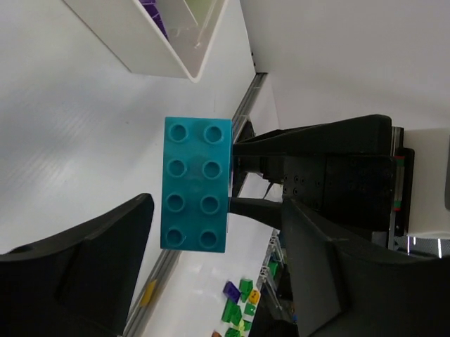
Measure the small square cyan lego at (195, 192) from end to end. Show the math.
Real size ≈ 6.2 cm
Endpoints: (193, 250), (198, 119)
Apparent size = √((198 - 193)² + (250 - 119)²) = 131 px
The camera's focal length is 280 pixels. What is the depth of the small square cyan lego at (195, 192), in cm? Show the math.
Distance from the camera = focal length × real size / apparent size = 280 × 6.2 / 131 = 13.3 cm
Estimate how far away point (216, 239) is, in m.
0.13
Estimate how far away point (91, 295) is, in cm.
8.5
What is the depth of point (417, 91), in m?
0.68
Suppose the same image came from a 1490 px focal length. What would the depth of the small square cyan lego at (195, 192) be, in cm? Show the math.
Distance from the camera = focal length × real size / apparent size = 1490 × 6.2 / 131 = 70.5 cm
